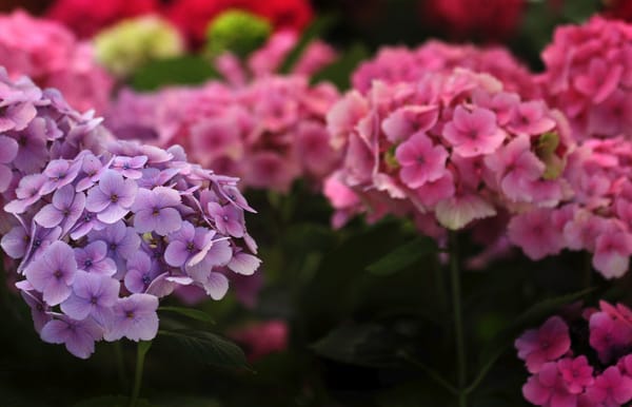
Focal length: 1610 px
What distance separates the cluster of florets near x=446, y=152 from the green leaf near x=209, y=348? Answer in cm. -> 24
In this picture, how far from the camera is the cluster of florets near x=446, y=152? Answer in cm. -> 120
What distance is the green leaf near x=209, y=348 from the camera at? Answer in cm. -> 111
